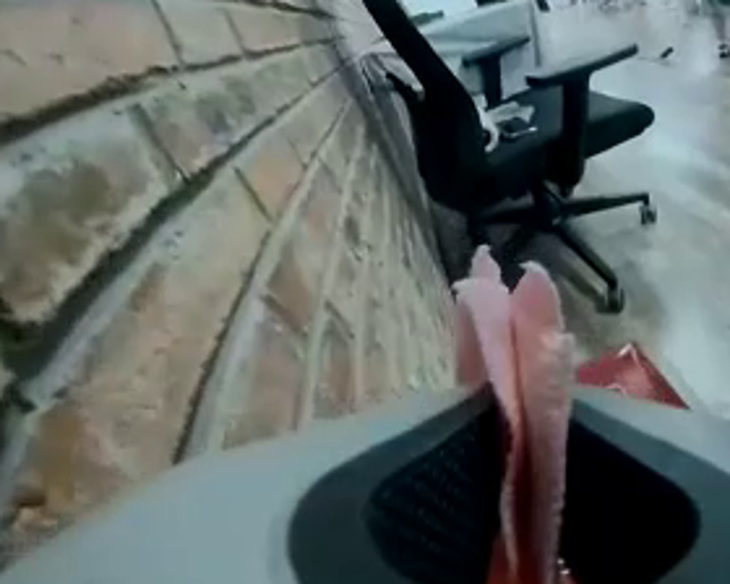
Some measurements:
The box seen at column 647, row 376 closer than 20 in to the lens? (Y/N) Y
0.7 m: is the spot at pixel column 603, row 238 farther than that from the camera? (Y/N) Y
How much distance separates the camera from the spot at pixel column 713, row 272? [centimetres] Estimated at 77.2 cm.
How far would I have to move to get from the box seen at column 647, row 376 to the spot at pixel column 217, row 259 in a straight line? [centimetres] 28.9 cm or so.
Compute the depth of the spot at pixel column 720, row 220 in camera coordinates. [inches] About 33.4 in.
